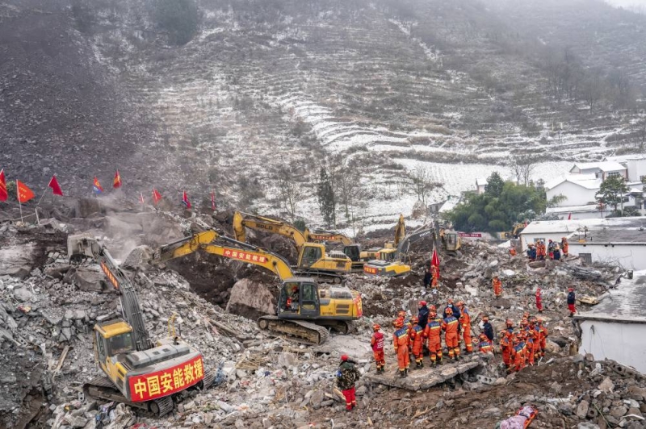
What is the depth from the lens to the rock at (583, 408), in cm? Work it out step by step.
Edges: (585, 400), (580, 418)
True span across the line of sight ~ 27.0 cm
Apparent span = sqrt((585 - 580)**2 + (418 - 400)**2) = 19 px
Focal length ~ 470 px
Depth = focal length * true span / apparent span = 470 * 27.0 / 19 = 667.9 cm
